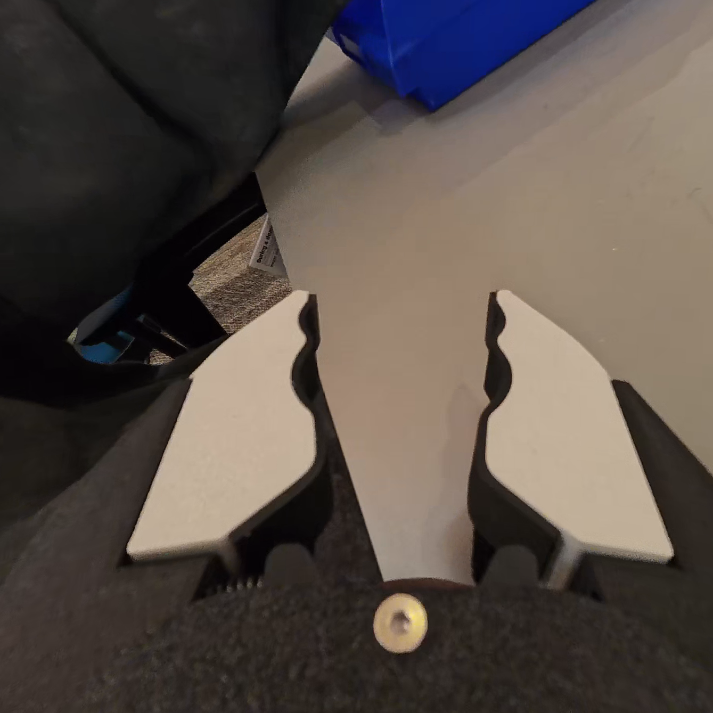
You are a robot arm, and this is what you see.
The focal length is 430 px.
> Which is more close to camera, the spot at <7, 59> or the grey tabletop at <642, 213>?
The grey tabletop at <642, 213>.
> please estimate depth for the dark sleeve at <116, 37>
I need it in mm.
267 mm.
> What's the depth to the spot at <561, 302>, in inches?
7.7 in.
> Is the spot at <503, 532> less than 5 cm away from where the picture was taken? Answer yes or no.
No.
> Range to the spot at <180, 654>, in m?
0.052 m.
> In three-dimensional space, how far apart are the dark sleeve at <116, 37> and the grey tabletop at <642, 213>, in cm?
32.2 cm.
